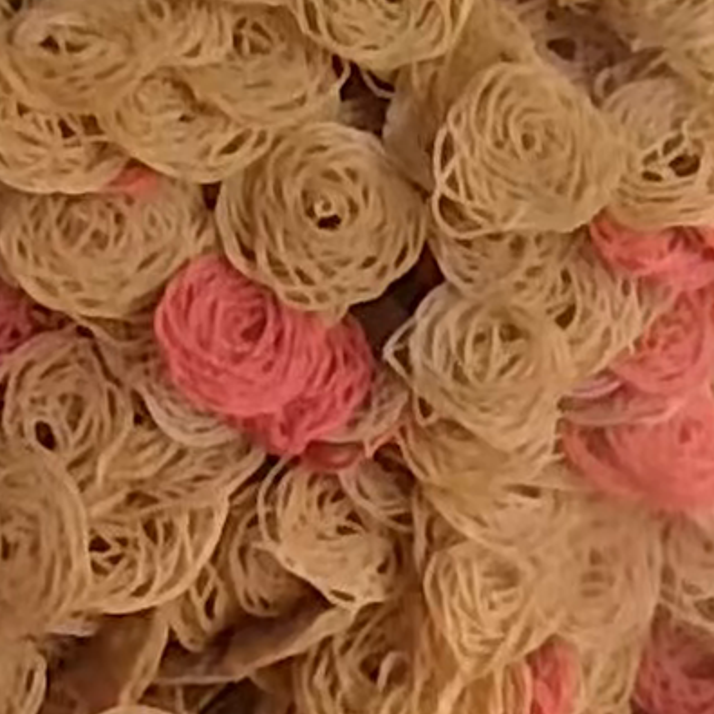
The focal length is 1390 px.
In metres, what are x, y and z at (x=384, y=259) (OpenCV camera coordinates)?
(0.009, -0.034, 0.481)

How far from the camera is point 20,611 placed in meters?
0.484

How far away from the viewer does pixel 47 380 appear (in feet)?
1.637

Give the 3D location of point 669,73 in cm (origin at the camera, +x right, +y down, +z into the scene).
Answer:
(11.1, -10.1, 48.9)

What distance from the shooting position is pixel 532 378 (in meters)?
0.485

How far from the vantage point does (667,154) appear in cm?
47.7

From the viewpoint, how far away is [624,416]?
1.710 ft

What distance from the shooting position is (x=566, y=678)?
531mm

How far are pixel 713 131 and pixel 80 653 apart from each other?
306 mm

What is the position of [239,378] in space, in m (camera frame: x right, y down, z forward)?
(-0.041, 0.007, 0.480)

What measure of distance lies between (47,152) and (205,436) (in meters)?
0.116

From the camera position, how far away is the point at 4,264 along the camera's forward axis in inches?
18.85

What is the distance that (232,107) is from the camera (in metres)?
0.475

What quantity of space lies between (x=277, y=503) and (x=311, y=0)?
179 millimetres

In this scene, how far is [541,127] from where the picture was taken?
1.544 ft
